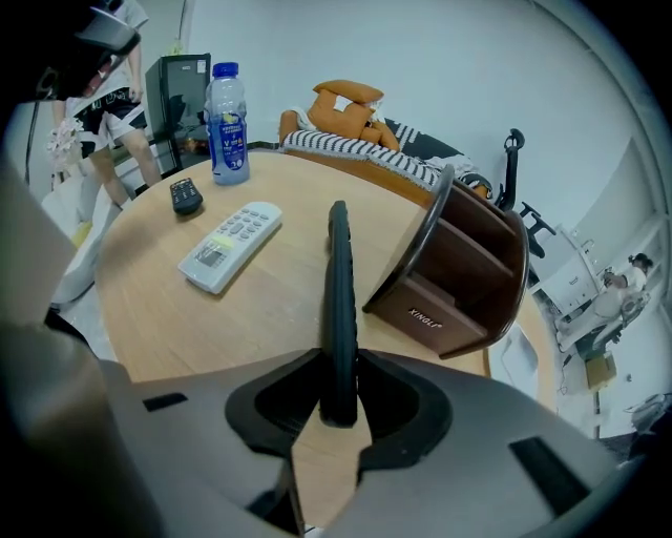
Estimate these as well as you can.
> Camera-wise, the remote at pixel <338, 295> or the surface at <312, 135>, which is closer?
the remote at pixel <338, 295>
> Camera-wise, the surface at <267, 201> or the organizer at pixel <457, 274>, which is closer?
the organizer at pixel <457, 274>
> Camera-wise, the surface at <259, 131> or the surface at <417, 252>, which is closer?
the surface at <417, 252>
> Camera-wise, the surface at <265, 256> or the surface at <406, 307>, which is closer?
the surface at <406, 307>
